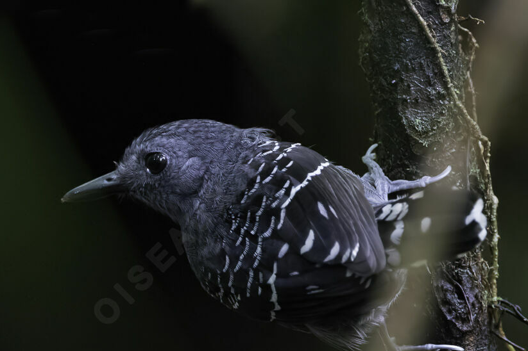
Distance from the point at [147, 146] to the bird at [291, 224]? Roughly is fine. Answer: Just about 5cm.
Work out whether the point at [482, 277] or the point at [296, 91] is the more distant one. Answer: The point at [296, 91] is more distant.
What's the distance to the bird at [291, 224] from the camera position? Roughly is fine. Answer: Maybe 18cm.
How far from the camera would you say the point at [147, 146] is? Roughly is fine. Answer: Looks like 20cm.
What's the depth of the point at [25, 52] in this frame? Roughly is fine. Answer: That's 22cm.
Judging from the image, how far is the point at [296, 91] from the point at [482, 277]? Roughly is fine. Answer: Roughly 8cm.
